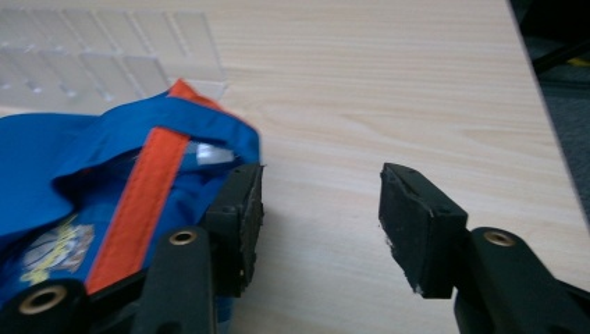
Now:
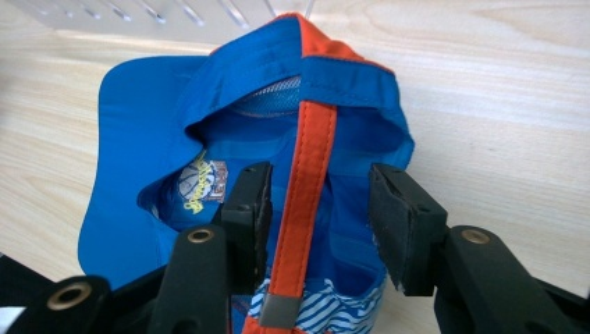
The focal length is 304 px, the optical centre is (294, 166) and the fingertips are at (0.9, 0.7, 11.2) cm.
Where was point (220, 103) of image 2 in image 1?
[100, 158]
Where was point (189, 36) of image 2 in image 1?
[95, 109]
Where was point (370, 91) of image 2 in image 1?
[225, 132]
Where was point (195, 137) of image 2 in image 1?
[66, 195]
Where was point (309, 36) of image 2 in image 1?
[179, 89]
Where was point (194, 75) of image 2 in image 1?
[80, 133]
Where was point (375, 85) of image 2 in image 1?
[231, 130]
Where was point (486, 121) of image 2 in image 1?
[350, 193]
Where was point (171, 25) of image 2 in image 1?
[80, 99]
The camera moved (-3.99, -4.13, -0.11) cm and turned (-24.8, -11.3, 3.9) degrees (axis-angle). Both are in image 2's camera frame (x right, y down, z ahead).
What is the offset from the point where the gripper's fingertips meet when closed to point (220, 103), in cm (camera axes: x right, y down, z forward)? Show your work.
Same point in image 1: (100, 158)
Lens distortion: small
With the camera's turn undone = (100, 158) rotated by (24.8, 11.3, -3.9) degrees = (158, 36)
Disparity in y = 36 - 103 = -67 px
Pixels from centre = 36 - 166 = -130 px
Depth = (focal length * move down - pixels from centre * move ahead) / disparity = (304 * (-4.13) - (-130) * (-0.11)) / (-67) = (-1255.52 - 14.3) / (-67) = -1269.82 / (-67) = 19.0 cm
Right of the camera = (x - centre x) * depth / focal length = (220 - 294) * 19.0 / 304 = -4.6 cm
Down from the camera = (y - centre y) * depth / focal length = (103 - 166) * 19.0 / 304 = -3.9 cm
Offset = (right, down, depth) - fingertips = (-4.6, -3.9, 19.0) - (0.9, 0.7, 11.2) = (-5.5, -4.6, 7.8) cm
Is that point where the fingertips would close? no
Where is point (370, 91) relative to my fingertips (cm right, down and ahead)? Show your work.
Same point in image 1: (225, 132)
Lens distortion: small
With the camera's turn undone = (225, 132) rotated by (24.8, 11.3, -3.9) degrees = (274, -11)
Disparity in y = -11 - 91 = -102 px
Pixels from centre = -11 - 166 = -177 px
Depth = (focal length * move down - pixels from centre * move ahead) / disparity = (304 * (-4.13) - (-177) * (-0.11)) / (-102) = (-1255.52 - 19.47) / (-102) = -1274.99 / (-102) = 12.5 cm
Right of the camera = (x - centre x) * depth / focal length = (370 - 294) * 12.5 / 304 = 3.1 cm
Down from the camera = (y - centre y) * depth / focal length = (91 - 166) * 12.5 / 304 = -3.1 cm
Offset = (right, down, depth) - fingertips = (3.1, -3.1, 12.5) - (0.9, 0.7, 11.2) = (2.2, -3.8, 1.3) cm
Is that point where the fingertips would close? no
